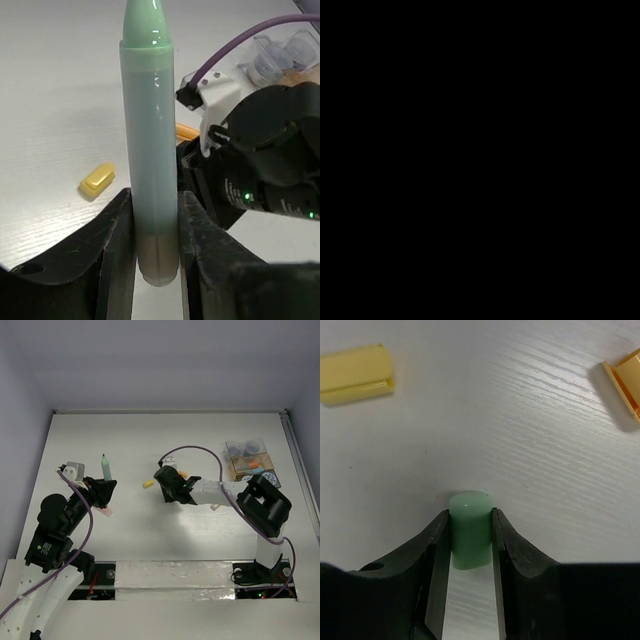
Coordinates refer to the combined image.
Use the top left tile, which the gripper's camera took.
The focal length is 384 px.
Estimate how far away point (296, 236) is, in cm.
51.6
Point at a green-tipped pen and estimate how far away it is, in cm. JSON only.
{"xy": [150, 91], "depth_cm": 9.8}
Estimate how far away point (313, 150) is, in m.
0.271
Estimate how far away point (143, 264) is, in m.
0.110
